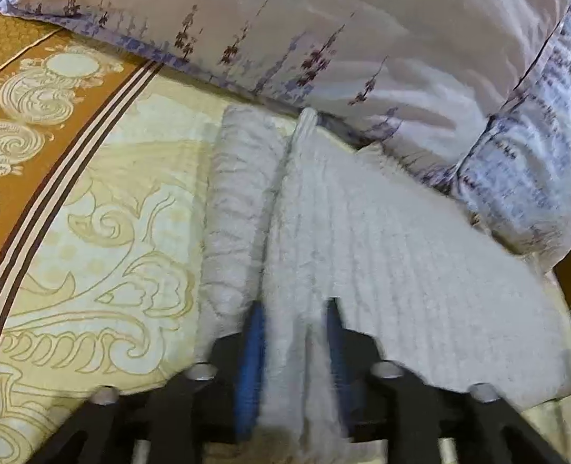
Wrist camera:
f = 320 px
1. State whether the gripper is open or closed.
The gripper looks open, with a gap between its dark fingers.
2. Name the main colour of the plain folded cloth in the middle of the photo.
Grey
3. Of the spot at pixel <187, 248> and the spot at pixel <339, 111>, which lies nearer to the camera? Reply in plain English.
Out of the spot at pixel <187, 248> and the spot at pixel <339, 111>, closest to the camera is the spot at pixel <187, 248>.
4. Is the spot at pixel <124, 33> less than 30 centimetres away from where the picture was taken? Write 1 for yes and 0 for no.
1
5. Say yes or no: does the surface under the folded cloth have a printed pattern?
Yes, it does
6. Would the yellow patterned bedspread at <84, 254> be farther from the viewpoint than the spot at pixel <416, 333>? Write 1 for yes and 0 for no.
0
